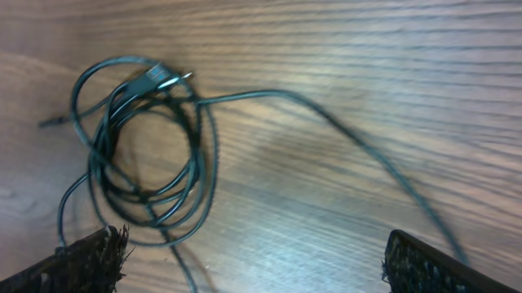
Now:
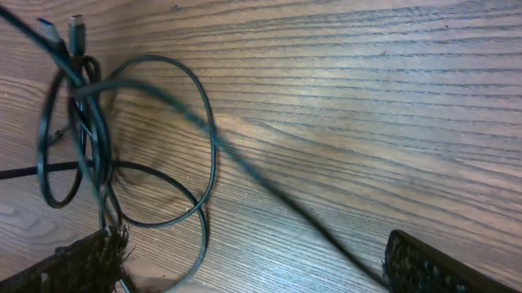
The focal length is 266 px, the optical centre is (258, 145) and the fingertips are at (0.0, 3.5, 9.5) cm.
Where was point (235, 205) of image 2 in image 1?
[240, 188]
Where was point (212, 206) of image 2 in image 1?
[216, 189]
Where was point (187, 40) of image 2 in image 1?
[192, 14]
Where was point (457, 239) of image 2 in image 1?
[470, 224]
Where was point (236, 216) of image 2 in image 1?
[241, 199]
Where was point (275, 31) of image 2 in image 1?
[285, 6]
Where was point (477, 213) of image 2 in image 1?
[492, 197]
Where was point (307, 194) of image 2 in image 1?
[316, 177]
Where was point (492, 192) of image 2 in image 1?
[509, 176]
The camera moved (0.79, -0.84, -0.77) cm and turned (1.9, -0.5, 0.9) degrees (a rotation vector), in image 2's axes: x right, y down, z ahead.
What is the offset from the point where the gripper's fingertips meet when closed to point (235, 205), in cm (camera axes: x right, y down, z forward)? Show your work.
Match in image 1: (240, 188)
Lens distortion: small
With the camera's turn undone = (240, 188) rotated by (-1.9, 0.5, -0.9) degrees = (243, 197)
Parallax in x = 243 − 235 = 8 px, too small to triangulate
Depth ≈ 23.3 cm
Right of the camera = (x − centre x) × depth / focal length = (235 − 258) × 23.3 / 266 = -2.0 cm
Down from the camera = (y − centre y) × depth / focal length = (205 − 145) × 23.3 / 266 = 5.3 cm
From the fingertips = (right, down, depth) − fingertips = (-2.0, 5.3, 23.3) − (0.0, 3.5, 9.5) = (-2.0, 1.8, 13.8) cm
Between the fingers? no
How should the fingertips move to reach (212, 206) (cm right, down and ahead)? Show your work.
Match in image 1: (216, 189)
Lens distortion: small
With the camera's turn undone = (216, 189) rotated by (-1.9, 0.5, -0.9) degrees = (219, 199)
Parallax in x = 219 − 212 = 7 px, too small to triangulate
Depth ≈ 24.0 cm
Right of the camera = (x − centre x) × depth / focal length = (212 − 258) × 24.0 / 266 = -4.2 cm
Down from the camera = (y − centre y) × depth / focal length = (206 − 145) × 24.0 / 266 = 5.5 cm
From the fingertips = (right, down, depth) − fingertips = (-4.2, 5.5, 24.0) − (0.0, 3.5, 9.5) = (-4.2, 2.0, 14.5) cm
Between the fingers? no
